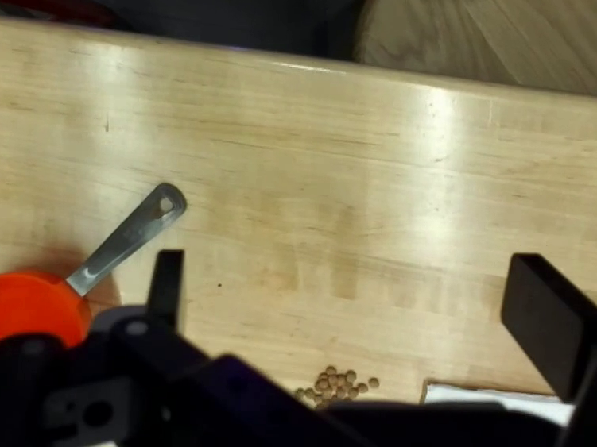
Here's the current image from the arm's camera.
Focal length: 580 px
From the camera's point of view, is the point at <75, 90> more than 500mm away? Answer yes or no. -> no
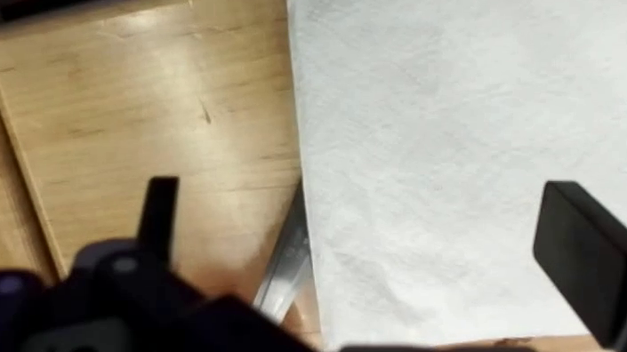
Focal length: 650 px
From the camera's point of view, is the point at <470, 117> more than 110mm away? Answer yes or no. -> yes
